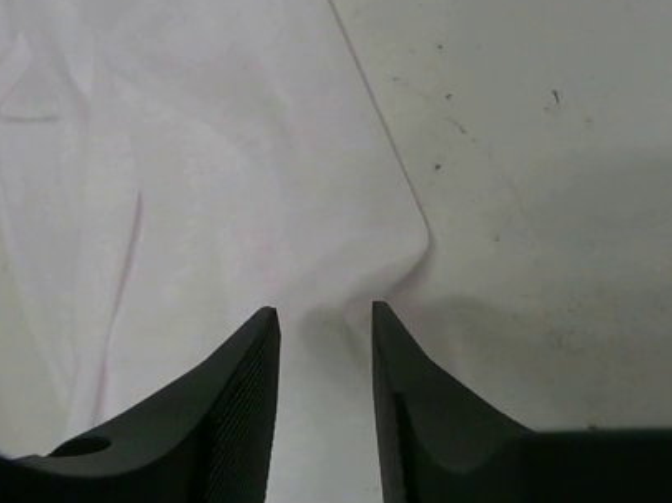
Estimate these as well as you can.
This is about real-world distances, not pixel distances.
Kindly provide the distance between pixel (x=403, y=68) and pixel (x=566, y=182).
Around 2.0 inches
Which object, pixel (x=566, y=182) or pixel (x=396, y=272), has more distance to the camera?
Pixel (x=396, y=272)
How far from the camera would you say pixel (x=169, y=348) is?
Around 10.4 inches
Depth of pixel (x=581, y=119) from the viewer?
Around 5.4 inches
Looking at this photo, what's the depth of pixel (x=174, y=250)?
Around 9.8 inches
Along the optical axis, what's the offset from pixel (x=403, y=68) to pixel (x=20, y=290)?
Around 7.6 inches
